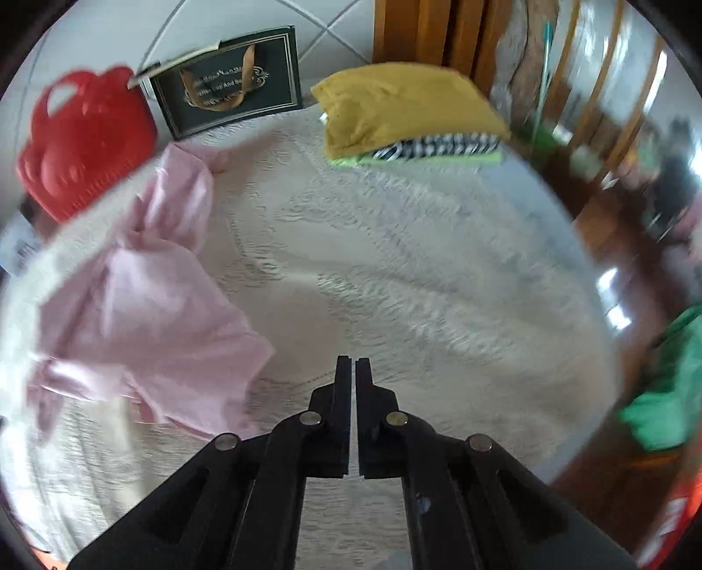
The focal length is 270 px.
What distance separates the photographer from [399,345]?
23.6 centimetres

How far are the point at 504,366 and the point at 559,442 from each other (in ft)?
0.363

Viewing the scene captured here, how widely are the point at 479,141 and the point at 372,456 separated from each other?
1.350 ft

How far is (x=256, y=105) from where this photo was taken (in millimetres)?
402

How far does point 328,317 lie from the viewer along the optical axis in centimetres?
24.9

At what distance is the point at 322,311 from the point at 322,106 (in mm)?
334

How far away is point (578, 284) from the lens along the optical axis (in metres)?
0.262

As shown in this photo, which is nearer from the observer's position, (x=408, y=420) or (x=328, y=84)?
(x=408, y=420)

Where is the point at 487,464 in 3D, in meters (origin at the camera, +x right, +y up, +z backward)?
(0.037, -0.045, -0.056)

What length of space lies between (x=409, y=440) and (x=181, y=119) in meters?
0.610

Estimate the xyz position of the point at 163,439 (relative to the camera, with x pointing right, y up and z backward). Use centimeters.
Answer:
(-18.4, -14.0, -19.1)

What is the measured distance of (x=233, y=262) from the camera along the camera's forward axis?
0.910 feet

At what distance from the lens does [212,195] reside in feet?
1.031

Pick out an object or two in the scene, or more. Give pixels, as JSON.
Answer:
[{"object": "garment", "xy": [145, 307]}]

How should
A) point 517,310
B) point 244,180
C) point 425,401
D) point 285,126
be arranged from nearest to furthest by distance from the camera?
point 425,401
point 517,310
point 244,180
point 285,126

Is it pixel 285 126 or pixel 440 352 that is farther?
pixel 285 126

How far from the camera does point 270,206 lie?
0.314 m

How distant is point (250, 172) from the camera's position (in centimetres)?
34.6
